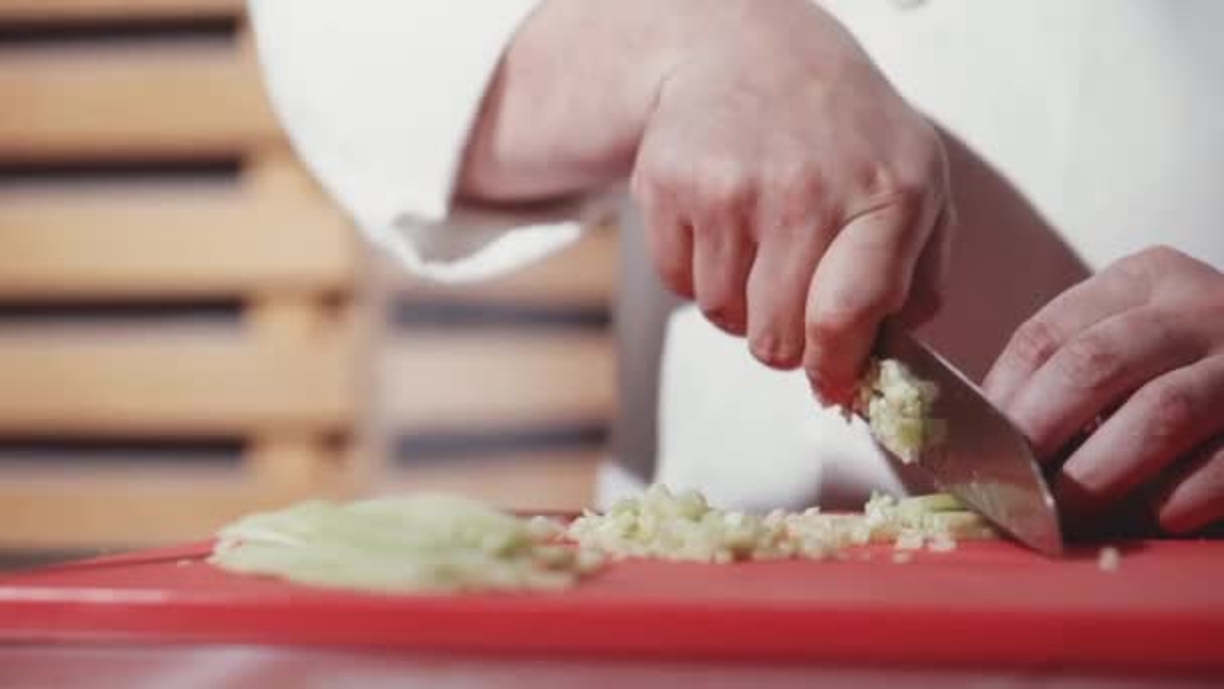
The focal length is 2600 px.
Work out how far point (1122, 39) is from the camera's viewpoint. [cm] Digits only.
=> 103.5
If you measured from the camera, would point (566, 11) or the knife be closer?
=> knife
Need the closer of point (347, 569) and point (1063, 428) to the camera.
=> point (347, 569)
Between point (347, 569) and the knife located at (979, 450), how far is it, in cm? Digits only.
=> 23.3
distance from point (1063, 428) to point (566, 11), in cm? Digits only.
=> 26.1
